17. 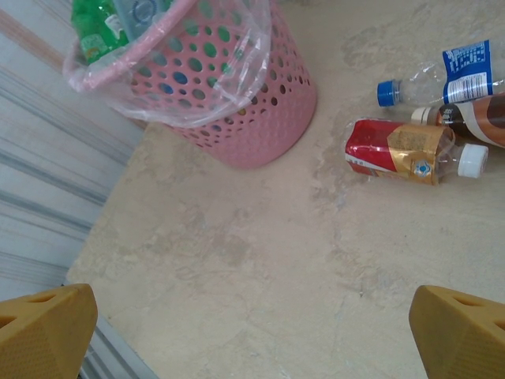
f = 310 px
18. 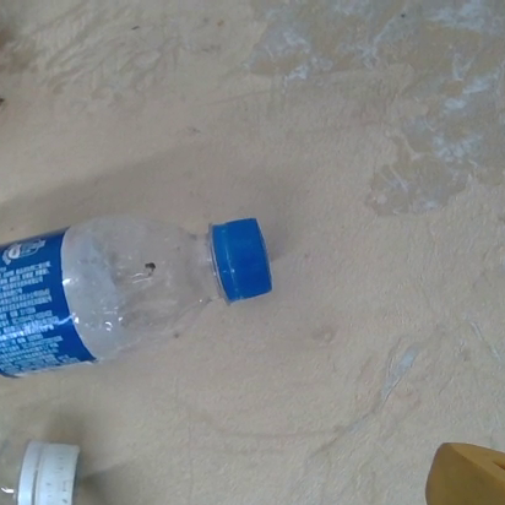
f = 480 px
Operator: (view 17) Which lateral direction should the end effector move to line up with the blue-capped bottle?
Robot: right
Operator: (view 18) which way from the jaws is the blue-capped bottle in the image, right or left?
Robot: left
